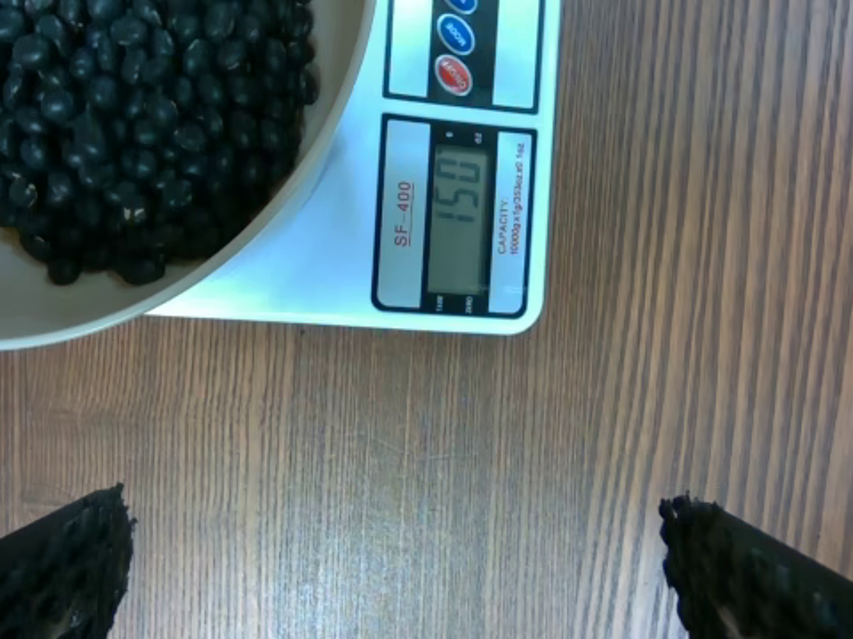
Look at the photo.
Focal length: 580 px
To be in line with the display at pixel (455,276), the fingertips should slide 0.016 m right.
The gap from the gripper tips to the scale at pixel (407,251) is around 0.119 m.
Projected onto the approach axis, the distance from the fingertips to the display comes to 0.118 m.
